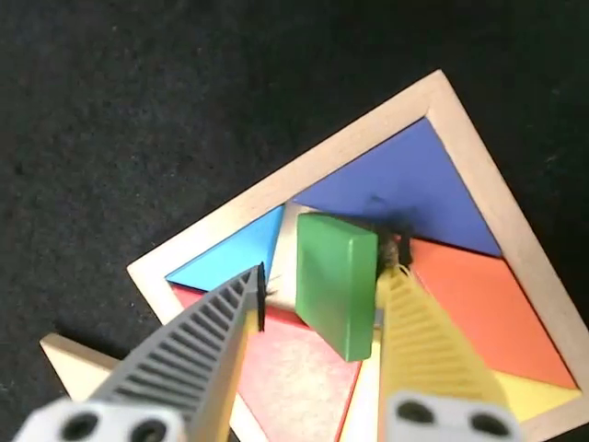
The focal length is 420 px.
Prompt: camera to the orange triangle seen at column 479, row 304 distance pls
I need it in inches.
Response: 5.2 inches.

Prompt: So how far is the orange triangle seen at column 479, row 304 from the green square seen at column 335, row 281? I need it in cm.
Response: It's about 5.3 centimetres.

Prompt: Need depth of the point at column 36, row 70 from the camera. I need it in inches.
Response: That's 5.6 inches.

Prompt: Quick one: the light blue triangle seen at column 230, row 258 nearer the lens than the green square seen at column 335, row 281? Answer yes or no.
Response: No

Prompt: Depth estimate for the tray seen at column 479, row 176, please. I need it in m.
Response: Close to 0.126 metres.

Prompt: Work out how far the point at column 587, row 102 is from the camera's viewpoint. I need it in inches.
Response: I'd say 4.8 inches.

